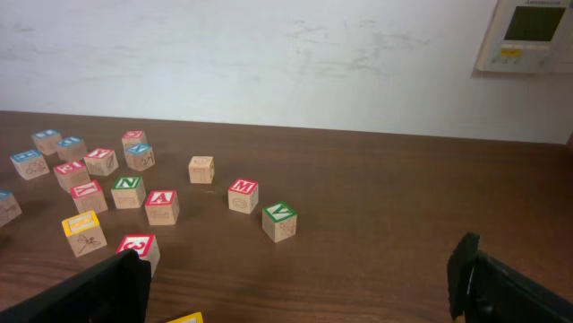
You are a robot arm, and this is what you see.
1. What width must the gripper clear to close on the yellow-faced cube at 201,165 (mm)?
About 35 mm across.
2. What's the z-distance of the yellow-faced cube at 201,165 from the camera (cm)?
42.1 cm from the camera.
